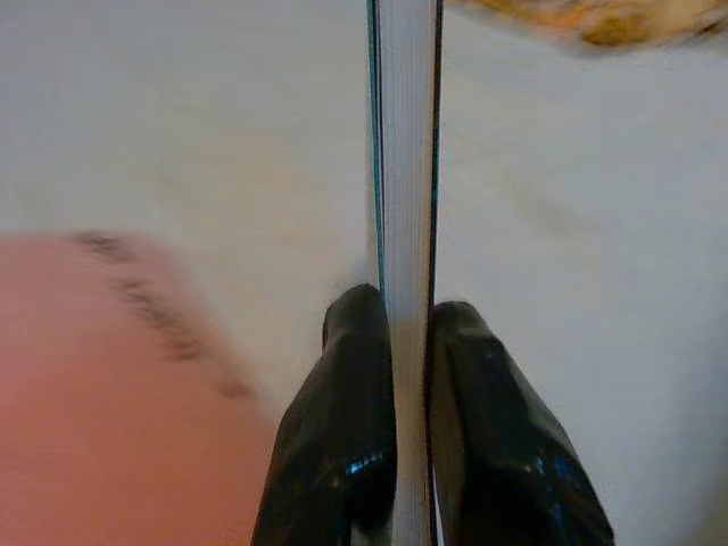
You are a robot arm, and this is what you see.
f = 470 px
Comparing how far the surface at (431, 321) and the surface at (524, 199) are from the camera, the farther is the surface at (524, 199).
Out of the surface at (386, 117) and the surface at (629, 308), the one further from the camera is the surface at (629, 308).
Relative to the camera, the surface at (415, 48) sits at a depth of 3.1 in.
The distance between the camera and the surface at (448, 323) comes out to 3.3 in.
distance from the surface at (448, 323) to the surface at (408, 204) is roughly 0.9 in
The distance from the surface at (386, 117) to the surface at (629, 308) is 12.4 in.
